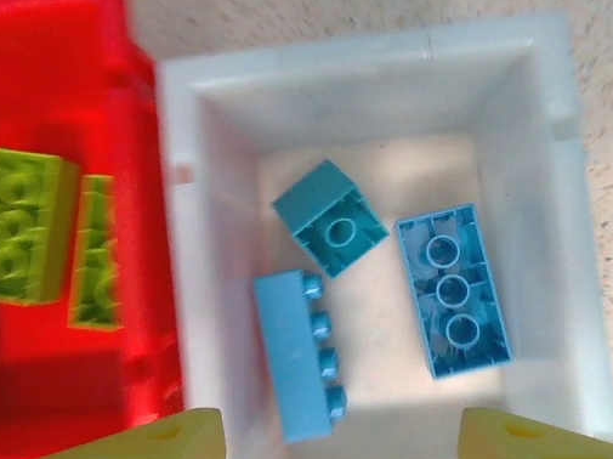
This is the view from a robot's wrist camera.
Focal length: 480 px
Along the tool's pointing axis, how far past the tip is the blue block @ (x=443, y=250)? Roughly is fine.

10 cm

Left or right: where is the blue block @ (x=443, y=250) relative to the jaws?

right

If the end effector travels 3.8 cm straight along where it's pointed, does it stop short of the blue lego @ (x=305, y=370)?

yep

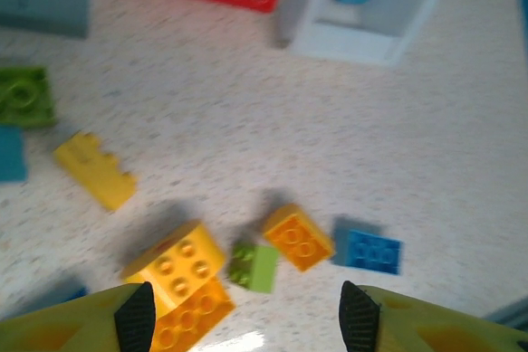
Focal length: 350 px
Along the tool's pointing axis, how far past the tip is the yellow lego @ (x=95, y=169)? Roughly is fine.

11 cm

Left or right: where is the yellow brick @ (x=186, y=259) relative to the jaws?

left

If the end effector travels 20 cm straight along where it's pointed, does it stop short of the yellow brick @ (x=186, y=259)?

nope

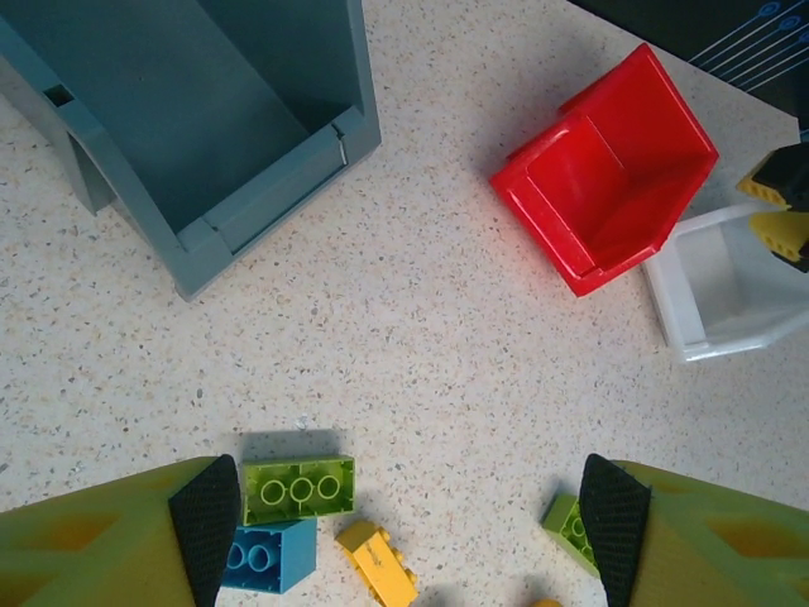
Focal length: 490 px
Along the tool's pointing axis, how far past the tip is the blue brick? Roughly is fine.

10 cm

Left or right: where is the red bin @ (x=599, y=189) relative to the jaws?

right

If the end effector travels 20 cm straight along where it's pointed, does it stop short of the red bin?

yep

